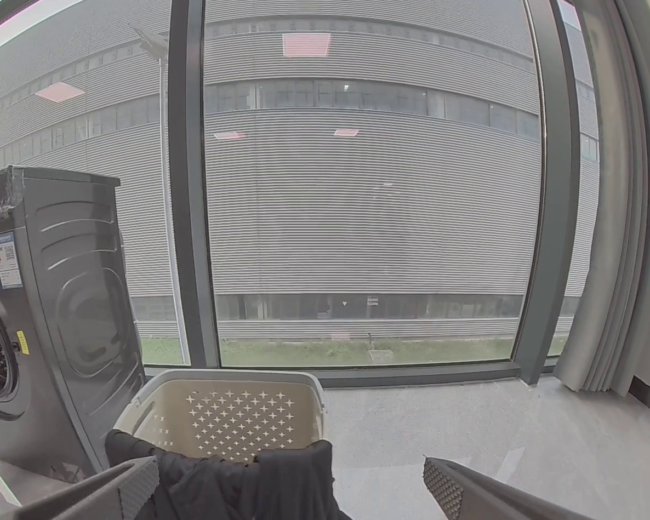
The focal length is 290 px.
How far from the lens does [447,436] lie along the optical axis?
824 mm

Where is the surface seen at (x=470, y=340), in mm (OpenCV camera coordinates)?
(689, 347, 1242)

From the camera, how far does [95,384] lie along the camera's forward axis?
52.9 cm

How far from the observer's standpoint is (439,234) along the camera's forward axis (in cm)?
114.5

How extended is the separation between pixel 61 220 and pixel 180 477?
0.593 m

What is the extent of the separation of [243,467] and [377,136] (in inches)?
43.20

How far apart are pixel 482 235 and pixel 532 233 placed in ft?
0.944

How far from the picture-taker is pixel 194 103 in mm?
899

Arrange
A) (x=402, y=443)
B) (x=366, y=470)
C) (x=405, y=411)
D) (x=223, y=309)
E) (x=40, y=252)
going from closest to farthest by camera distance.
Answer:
(x=40, y=252)
(x=366, y=470)
(x=402, y=443)
(x=405, y=411)
(x=223, y=309)

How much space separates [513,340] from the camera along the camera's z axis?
1272mm

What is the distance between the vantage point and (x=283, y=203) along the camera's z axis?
105.9 centimetres

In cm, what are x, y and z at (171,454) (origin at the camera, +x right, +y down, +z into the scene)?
(-23.6, 29.7, 33.4)

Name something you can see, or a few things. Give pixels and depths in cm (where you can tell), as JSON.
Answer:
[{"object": "basket", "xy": [234, 412], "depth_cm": 58.4}, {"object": "curtain", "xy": [623, 228]}]

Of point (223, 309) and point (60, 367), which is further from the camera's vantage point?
point (223, 309)

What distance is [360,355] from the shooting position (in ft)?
3.903

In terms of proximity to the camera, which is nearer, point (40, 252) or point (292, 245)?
point (40, 252)

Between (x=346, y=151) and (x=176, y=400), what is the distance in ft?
3.213

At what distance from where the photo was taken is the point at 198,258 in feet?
3.080
